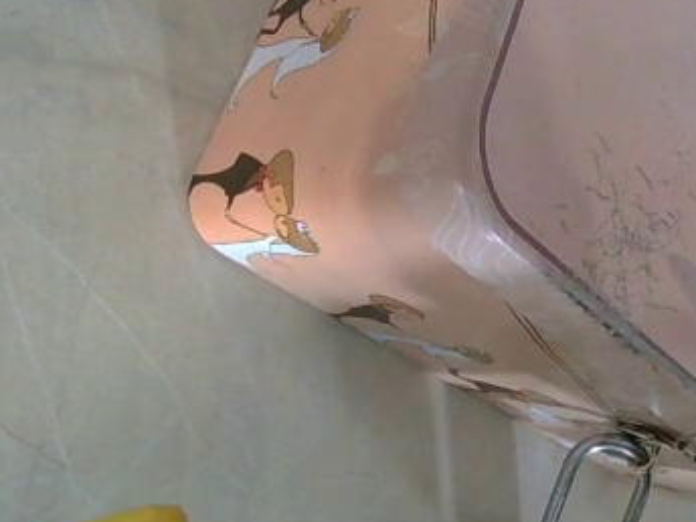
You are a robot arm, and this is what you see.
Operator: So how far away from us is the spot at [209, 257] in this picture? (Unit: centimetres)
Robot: 18.6 centimetres
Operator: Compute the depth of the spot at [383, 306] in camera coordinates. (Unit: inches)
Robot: 6.8 inches
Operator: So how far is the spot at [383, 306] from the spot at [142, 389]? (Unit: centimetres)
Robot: 5.4 centimetres
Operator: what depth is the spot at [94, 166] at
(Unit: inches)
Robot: 6.7 inches
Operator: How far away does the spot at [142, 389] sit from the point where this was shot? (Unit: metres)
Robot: 0.175 metres
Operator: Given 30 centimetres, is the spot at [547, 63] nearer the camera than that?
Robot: Yep
